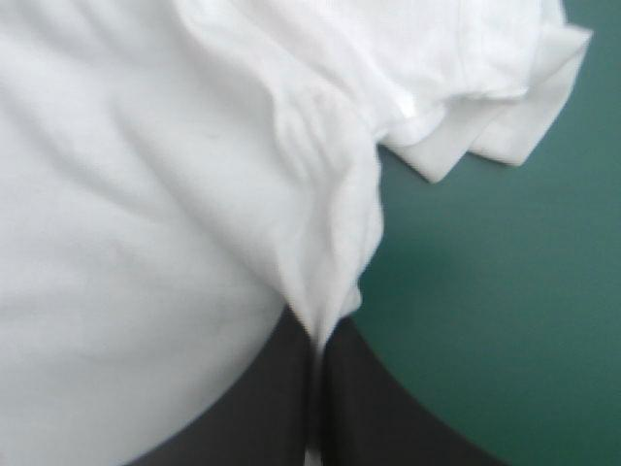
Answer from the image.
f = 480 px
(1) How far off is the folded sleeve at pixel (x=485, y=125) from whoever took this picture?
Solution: 16.3 centimetres
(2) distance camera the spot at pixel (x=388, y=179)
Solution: 17.0 centimetres
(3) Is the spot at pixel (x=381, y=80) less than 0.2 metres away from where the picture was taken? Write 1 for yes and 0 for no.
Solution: 1
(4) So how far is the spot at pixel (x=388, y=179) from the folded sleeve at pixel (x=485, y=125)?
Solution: 3.7 centimetres
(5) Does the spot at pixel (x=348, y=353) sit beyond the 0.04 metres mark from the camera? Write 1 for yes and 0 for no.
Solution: 1
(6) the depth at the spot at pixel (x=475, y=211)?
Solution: 17.0 centimetres
